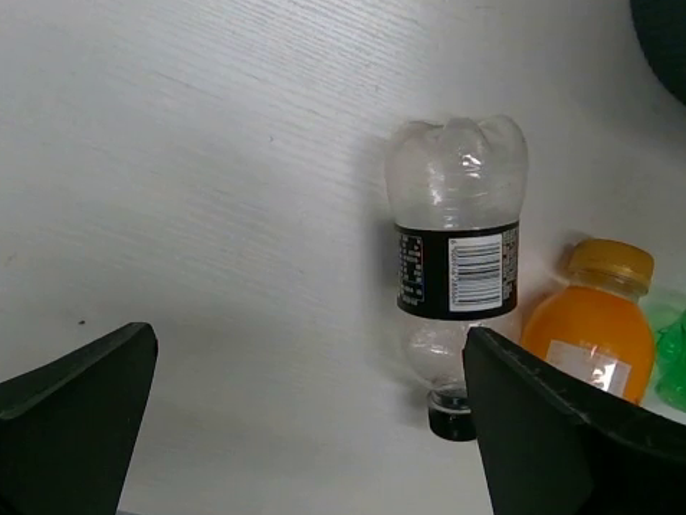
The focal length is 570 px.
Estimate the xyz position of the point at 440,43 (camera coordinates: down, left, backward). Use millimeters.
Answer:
(-104, -48, -280)

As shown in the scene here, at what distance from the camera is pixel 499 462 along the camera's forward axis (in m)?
0.12

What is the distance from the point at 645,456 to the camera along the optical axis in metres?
0.07

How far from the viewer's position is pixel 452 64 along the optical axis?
0.28 metres

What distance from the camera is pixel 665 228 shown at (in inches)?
12.95

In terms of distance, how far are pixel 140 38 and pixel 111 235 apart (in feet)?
0.29

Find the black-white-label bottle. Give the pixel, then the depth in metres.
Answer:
(456,266), 0.241 metres

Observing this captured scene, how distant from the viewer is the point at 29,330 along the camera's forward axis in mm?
263

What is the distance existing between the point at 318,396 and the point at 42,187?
0.17 m

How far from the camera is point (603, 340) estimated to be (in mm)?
269

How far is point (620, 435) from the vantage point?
0.251 feet

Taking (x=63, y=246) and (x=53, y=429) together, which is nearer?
(x=53, y=429)

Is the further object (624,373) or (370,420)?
(370,420)

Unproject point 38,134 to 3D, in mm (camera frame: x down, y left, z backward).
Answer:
(-55, 136, -247)

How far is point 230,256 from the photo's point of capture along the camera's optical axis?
0.28 meters

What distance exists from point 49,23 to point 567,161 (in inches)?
10.25

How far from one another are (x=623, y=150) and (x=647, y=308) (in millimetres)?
96

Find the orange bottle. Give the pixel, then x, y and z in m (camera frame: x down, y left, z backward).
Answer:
(591, 330), at (0.035, -0.119, -0.272)

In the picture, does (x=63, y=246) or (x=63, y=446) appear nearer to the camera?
(x=63, y=446)
